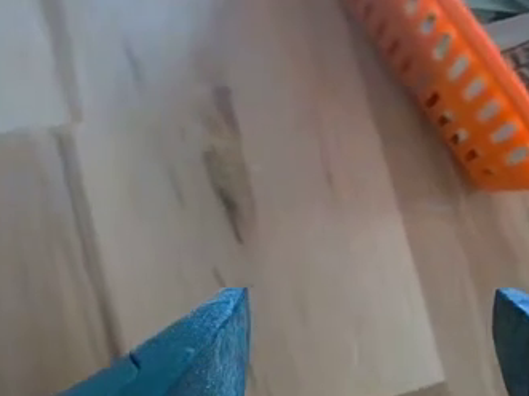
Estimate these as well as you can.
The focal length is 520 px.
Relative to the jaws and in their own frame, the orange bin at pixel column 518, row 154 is 38 millimetres to the right, 25 millimetres up and 35 millimetres forward.
